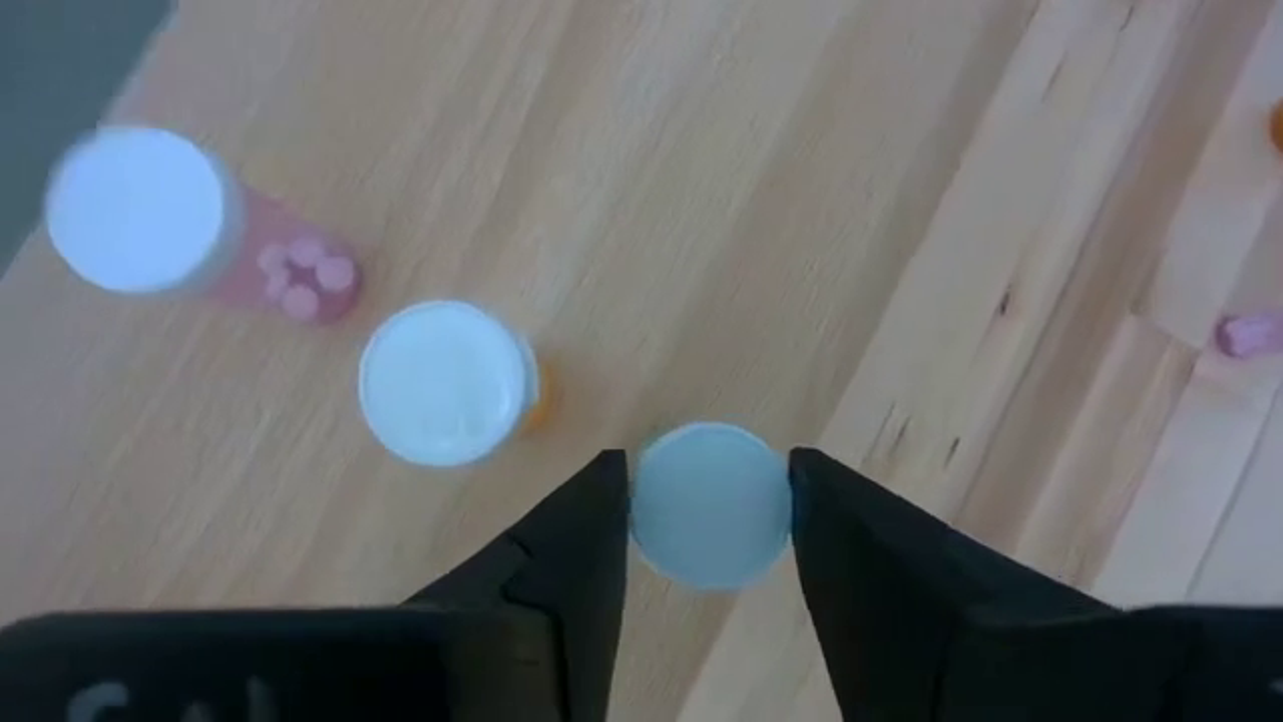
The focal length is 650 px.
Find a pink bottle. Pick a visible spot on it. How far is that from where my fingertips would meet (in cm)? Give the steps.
Where the fingertips would meet: at (708, 481), depth: about 11.0 cm
Pink bottle: at (163, 227), depth: about 9.9 cm
Ahead = object depth - fingertip depth = 9.9 - 11.0 = -1.1 cm
Right of the fingertips: about -8.5 cm
Down from the fingertips: about -4.1 cm
Straight-line distance = sqrt(ahead^2 + right^2 + down^2) = sqrt((-1.1)^2 + (-8.5)^2 + (-4.1)^2) = 9.5 cm
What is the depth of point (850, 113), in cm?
16.7
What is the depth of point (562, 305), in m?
0.161
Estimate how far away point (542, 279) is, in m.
0.161
